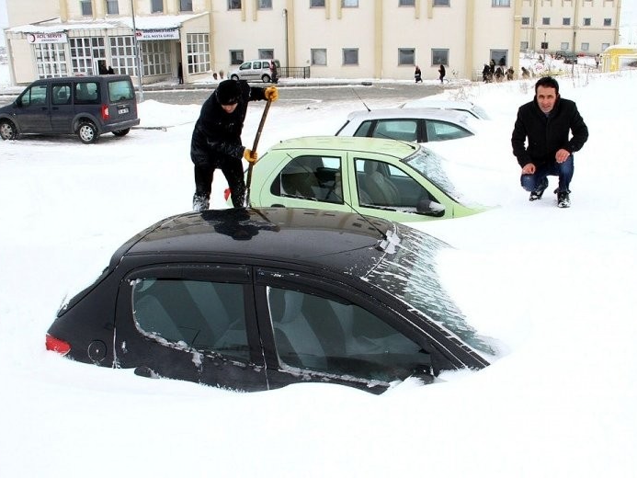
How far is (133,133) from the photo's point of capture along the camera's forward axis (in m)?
19.8

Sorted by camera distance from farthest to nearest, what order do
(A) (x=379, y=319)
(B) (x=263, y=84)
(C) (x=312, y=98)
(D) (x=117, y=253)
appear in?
(B) (x=263, y=84)
(C) (x=312, y=98)
(D) (x=117, y=253)
(A) (x=379, y=319)

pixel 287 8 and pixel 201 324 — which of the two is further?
pixel 287 8

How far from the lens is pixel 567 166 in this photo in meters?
6.26

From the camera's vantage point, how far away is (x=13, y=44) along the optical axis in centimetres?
4621

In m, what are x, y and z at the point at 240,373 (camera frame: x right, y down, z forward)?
(-0.36, 0.62, 3.08)

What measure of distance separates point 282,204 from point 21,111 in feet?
48.6

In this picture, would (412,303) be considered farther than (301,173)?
No

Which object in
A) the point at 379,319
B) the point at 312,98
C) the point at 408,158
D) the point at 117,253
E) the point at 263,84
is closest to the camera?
the point at 379,319

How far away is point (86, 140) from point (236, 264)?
16027mm

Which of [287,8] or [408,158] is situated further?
[287,8]

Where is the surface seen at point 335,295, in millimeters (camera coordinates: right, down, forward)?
(79, 255, 3012)

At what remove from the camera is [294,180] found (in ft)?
21.0

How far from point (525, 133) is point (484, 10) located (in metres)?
38.2

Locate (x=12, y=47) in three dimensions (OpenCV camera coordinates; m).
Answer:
(-21.15, -13.24, 46.05)

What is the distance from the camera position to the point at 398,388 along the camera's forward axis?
2.88 meters

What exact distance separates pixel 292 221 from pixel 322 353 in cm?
99

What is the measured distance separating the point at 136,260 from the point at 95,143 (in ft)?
51.1

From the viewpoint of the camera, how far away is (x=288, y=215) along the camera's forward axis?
3.96 metres

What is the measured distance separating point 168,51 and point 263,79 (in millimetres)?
9401

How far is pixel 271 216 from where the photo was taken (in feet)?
13.0

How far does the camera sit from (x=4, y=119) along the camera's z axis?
18.8 m

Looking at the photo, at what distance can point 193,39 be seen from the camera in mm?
44409
